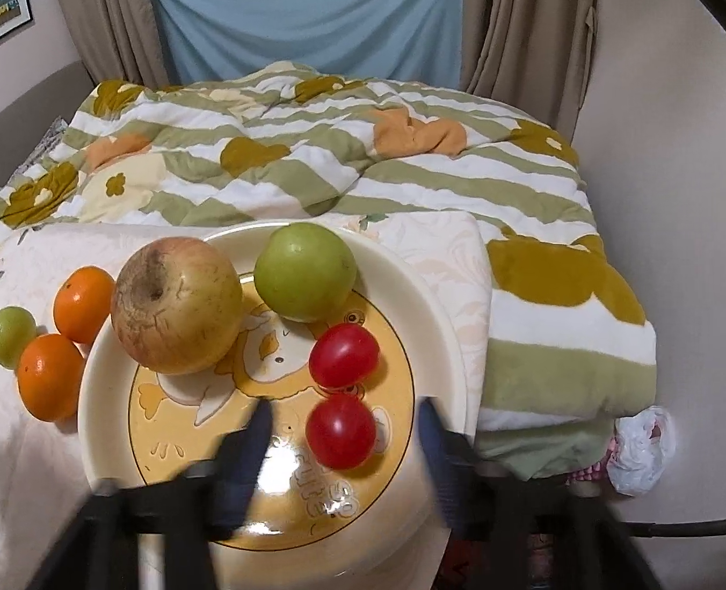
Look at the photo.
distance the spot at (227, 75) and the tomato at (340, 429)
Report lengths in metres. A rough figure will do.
About 1.64 m
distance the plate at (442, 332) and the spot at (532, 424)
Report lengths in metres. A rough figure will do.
About 0.26 m
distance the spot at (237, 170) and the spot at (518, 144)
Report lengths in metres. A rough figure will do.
About 0.65 m
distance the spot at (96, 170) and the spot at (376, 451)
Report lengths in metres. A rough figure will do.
About 1.02 m
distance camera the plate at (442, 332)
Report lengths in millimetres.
About 150 mm
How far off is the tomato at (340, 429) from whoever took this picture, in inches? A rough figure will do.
About 5 in
